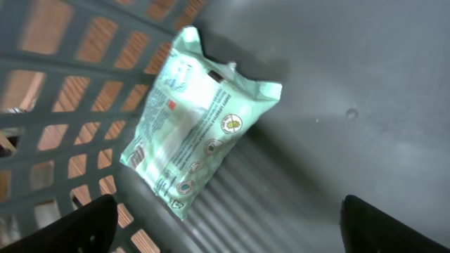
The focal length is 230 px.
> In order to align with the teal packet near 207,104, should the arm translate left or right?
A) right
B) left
B
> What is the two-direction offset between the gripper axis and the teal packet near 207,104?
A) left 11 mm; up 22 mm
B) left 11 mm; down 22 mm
A
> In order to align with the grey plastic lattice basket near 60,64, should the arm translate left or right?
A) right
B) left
B
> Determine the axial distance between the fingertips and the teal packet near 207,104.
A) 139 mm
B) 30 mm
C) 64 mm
C
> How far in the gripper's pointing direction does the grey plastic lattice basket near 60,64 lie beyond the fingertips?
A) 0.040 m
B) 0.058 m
A
